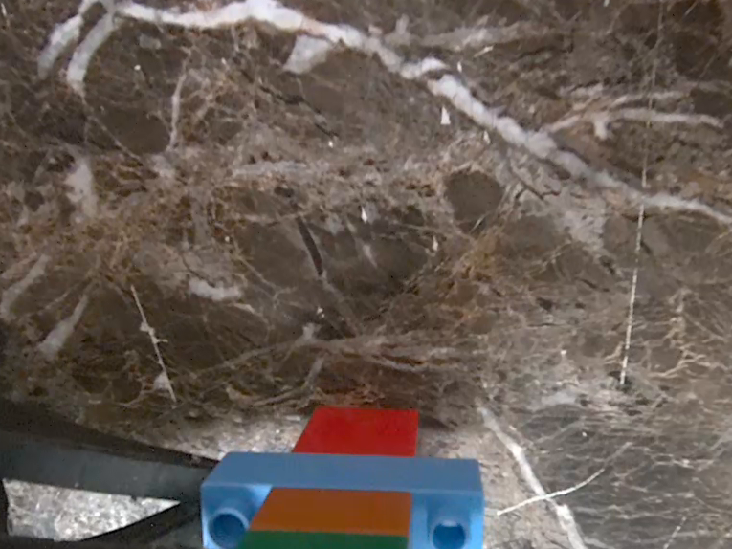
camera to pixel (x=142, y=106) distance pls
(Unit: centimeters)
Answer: Approximately 19.5 cm
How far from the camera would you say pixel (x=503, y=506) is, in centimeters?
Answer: Approximately 19.5 cm
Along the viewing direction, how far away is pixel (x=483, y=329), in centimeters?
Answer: Approximately 19.1 cm
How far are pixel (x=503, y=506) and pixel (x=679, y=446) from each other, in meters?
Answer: Approximately 0.057 m
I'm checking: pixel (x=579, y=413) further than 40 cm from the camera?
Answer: No
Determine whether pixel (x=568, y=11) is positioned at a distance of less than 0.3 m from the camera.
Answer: Yes
